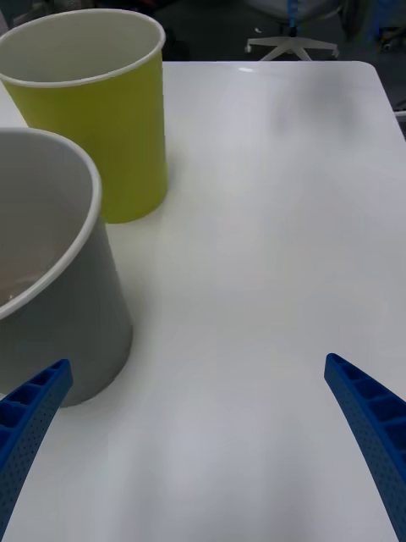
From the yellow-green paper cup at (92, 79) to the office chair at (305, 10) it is 2251 millimetres.
